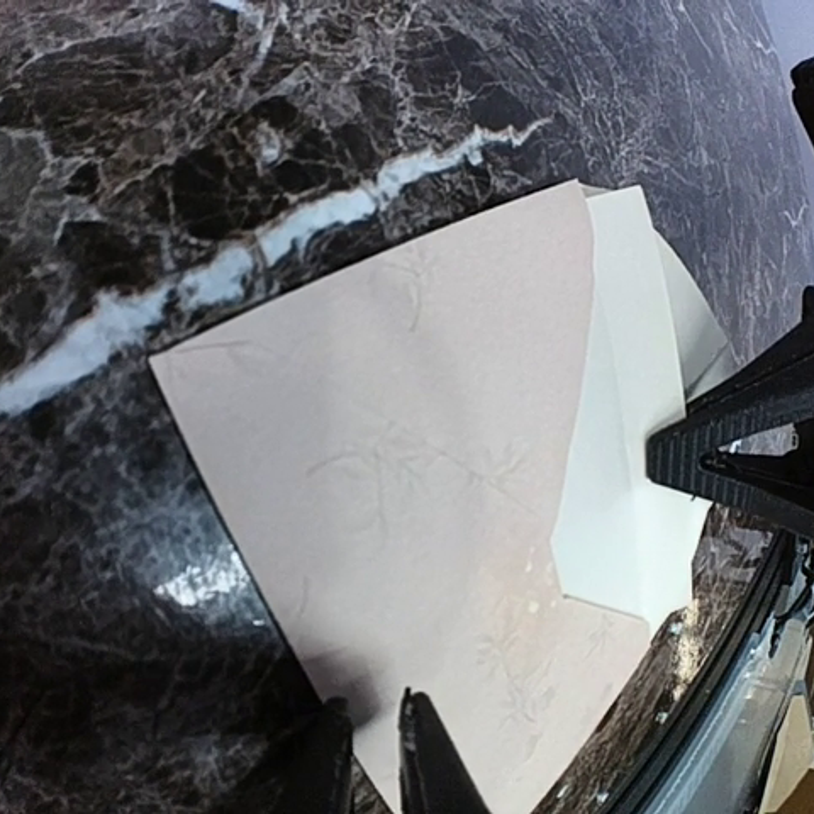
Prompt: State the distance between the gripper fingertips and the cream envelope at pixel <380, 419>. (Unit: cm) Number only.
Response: 5.2

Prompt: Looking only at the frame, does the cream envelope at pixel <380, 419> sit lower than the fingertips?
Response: no

